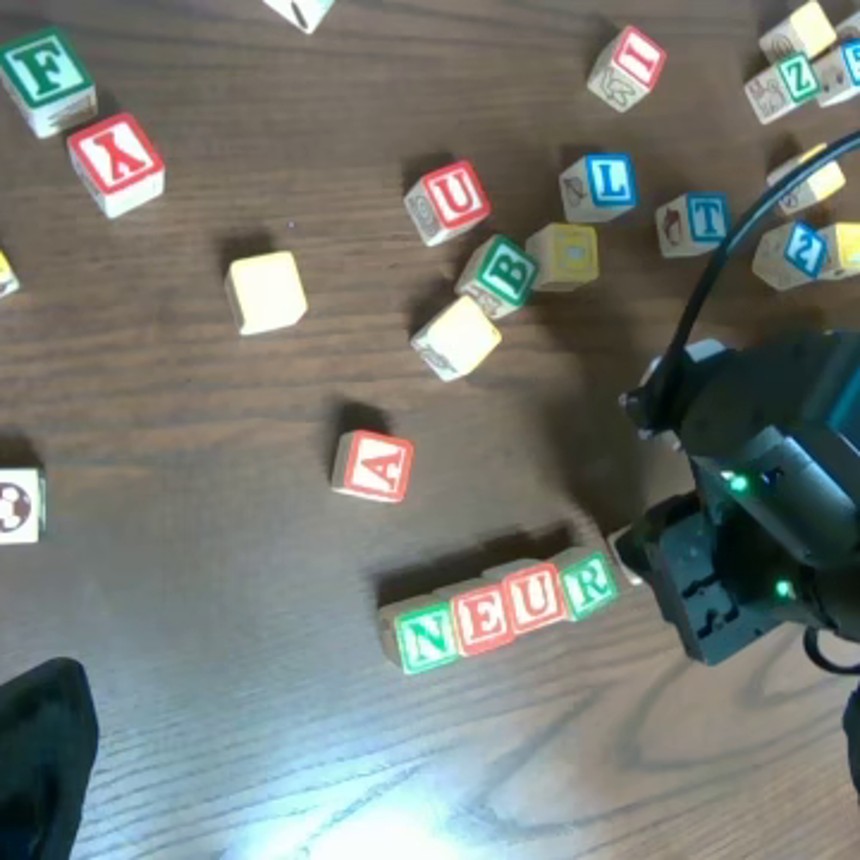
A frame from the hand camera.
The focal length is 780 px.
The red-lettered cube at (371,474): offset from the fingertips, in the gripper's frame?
left: 4.4 centimetres, down: 11.1 centimetres, forward: 25.5 centimetres

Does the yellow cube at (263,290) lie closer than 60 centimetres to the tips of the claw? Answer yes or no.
yes

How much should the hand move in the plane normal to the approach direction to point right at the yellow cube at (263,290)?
left: 9.3 centimetres, down: 2.8 centimetres

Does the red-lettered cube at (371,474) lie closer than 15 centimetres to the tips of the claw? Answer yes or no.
no

